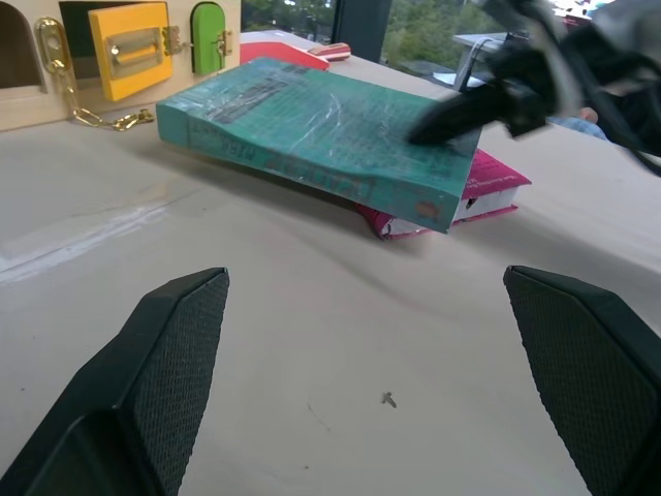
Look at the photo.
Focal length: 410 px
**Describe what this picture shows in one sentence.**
A dark robotic hand touches a teal book that is resting partly on a pink book on a pale table, with a wooden board with small colored doors behind and gripper jaws in the foreground.

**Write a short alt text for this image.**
Robotic hand touching stacked books

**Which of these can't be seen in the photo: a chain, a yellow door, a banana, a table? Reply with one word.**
Banana

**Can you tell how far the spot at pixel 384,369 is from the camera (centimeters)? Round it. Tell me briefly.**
Somewhere near 20 centimeters.

